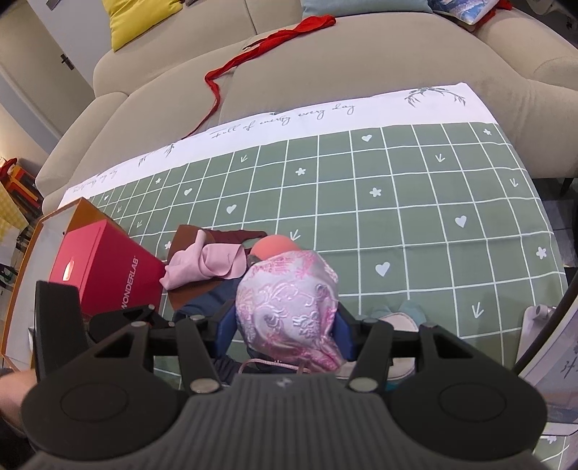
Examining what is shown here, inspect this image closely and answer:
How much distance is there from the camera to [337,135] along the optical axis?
0.368 metres

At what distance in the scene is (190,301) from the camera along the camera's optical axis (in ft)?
0.953

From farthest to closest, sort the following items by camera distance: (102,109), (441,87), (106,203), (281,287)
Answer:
1. (102,109)
2. (106,203)
3. (441,87)
4. (281,287)

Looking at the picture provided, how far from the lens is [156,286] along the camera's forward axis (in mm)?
322

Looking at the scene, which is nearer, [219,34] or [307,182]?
[307,182]

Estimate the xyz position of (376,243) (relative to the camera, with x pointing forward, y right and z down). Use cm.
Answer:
(26.9, 9.5, -0.1)

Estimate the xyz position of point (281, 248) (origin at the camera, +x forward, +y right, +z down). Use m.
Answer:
(0.251, -0.003, 0.003)

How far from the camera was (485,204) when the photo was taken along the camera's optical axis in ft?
0.797

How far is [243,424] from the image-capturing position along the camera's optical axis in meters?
0.044

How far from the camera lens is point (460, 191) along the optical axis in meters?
0.262

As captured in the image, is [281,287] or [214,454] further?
[281,287]

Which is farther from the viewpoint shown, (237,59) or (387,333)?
(237,59)

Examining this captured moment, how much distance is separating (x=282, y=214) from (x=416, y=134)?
0.724ft

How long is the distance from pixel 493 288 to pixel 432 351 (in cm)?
20.8

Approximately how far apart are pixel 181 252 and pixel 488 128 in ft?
1.564

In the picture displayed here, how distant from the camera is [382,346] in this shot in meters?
0.076

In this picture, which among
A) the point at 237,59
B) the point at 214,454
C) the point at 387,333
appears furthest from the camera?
the point at 237,59

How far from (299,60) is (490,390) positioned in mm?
674

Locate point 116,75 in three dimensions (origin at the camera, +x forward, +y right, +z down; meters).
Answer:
(0.982, -0.863, -0.869)

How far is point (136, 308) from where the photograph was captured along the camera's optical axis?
22.8cm

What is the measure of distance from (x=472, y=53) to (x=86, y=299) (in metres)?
0.834

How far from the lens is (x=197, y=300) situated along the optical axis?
0.292 m

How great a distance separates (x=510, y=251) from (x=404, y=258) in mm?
123
